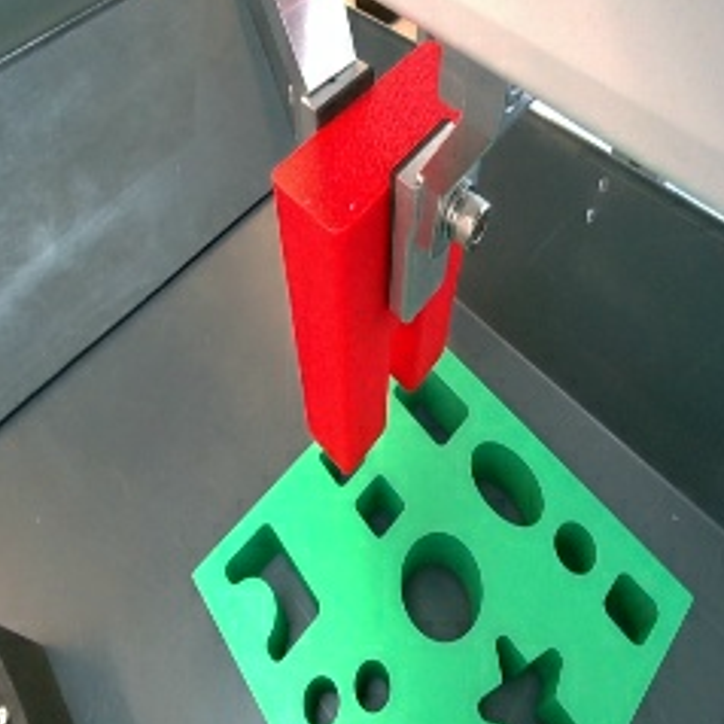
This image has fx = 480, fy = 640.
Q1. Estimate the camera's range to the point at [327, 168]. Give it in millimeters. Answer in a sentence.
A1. The estimated depth of the point at [327, 168] from the camera is 125 mm.

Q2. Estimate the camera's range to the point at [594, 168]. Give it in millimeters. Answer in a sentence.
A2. The estimated depth of the point at [594, 168] from the camera is 307 mm.

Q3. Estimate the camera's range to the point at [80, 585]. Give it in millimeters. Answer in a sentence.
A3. The estimated depth of the point at [80, 585] from the camera is 362 mm.

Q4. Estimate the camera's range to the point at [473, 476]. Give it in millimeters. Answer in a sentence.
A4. The estimated depth of the point at [473, 476] from the camera is 372 mm.

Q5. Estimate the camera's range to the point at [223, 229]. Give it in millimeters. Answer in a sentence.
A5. The estimated depth of the point at [223, 229] from the camera is 532 mm.

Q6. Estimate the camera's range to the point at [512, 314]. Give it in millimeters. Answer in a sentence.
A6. The estimated depth of the point at [512, 314] from the camera is 422 mm.

